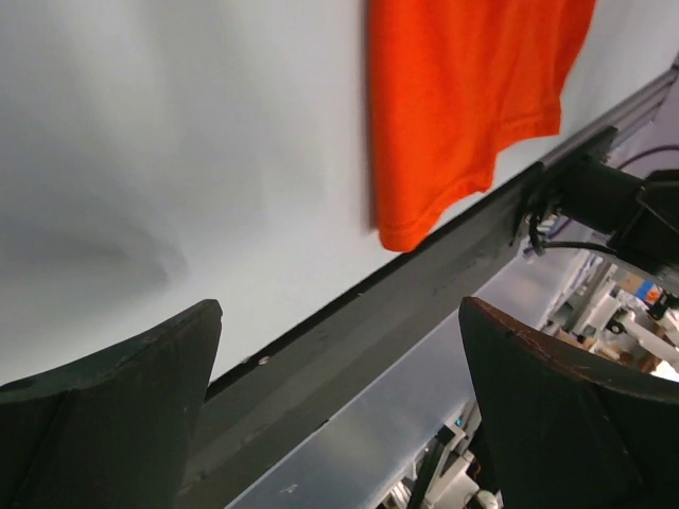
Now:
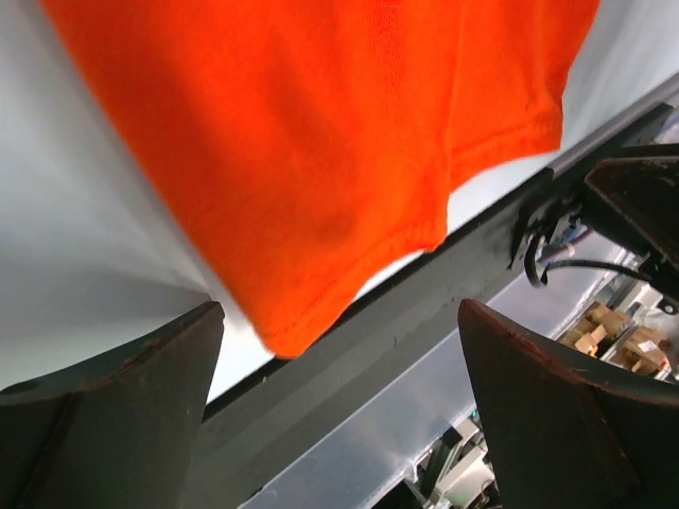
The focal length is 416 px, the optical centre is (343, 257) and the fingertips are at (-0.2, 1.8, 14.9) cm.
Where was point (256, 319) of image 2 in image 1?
[395, 214]
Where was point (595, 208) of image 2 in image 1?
[572, 198]
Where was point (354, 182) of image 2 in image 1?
[456, 126]
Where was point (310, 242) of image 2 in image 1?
[428, 162]
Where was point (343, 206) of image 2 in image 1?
[448, 141]
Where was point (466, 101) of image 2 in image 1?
[513, 86]
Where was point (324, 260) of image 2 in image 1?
[431, 180]
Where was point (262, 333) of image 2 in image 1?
[396, 225]
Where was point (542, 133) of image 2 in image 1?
[548, 121]
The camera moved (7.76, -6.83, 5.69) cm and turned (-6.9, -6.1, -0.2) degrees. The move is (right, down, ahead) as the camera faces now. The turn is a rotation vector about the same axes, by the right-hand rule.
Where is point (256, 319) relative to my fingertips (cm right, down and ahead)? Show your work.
Same point in image 1: (395, 214)
Lens distortion: small
Without the rotation = (395, 214) rotated by (6.9, 6.1, 0.2) degrees = (443, 161)
Parallax in x = 443 − 256 = 187 px
Pixels from centre = 443 − 343 = 100 px
Depth = (focal length × move right − pixels from centre × move ahead) / parallax = (416 × 7.76 − 100 × 5.69) / 187 = (3228.16 − 569) / 187 = 2659.16 / 187 = 14.2 cm
Right of the camera = (x − centre x) × depth / focal length = (256 − 343) × 14.2 / 416 = -3.0 cm
Down from the camera = (y − centre y) × depth / focal length = (319 − 257) × 14.2 / 416 = 2.1 cm
From the fingertips = (right, down, depth) − fingertips = (-3.0, 2.1, 14.2) − (-0.2, 1.8, 14.9) = (-2.8, 0.3, -0.7) cm
Would the fingertips close on that exact spot? maybe
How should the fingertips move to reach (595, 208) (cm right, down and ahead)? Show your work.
Same point in image 1: (572, 198)
Lens distortion: small
Without the rotation = (572, 198) rotated by (6.9, 6.1, 0.2) degrees = (641, 141)
Parallax in y = 141 − 208 = -67 px
Pixels from centre = 141 − 257 = -116 px
Depth = (focal length × move down − pixels from centre × move ahead) / parallax = (416 × (-6.83) − (-116) × 5.69) / (-67) = (-2841.28 − (-660.04)) / (-67) = -2181.24 / (-67) = 32.6 cm
Right of the camera ≈ 20.1 cm
Down from the camera ≈ -3.9 cm
From the fingertips = (right, down, depth) − fingertips = (20.1, -3.9, 32.6) − (-0.2, 1.8, 14.9) = (20.3, -5.7, 17.7) cm
Would the fingertips close on that exact spot? no
